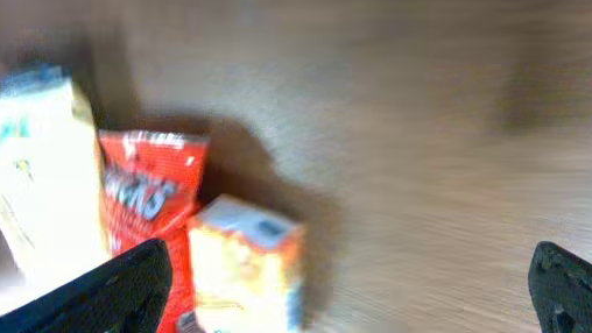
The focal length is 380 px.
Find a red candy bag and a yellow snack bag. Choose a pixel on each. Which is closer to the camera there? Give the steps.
Red candy bag: pixel (154, 158), depth ≈ 20.1 cm
Yellow snack bag: pixel (244, 239), depth ≈ 16.6 cm
Compare the depths: 16.6 < 20.1
Answer: yellow snack bag
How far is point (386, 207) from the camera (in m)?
0.158
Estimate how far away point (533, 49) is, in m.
0.115
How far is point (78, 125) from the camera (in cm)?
22.1
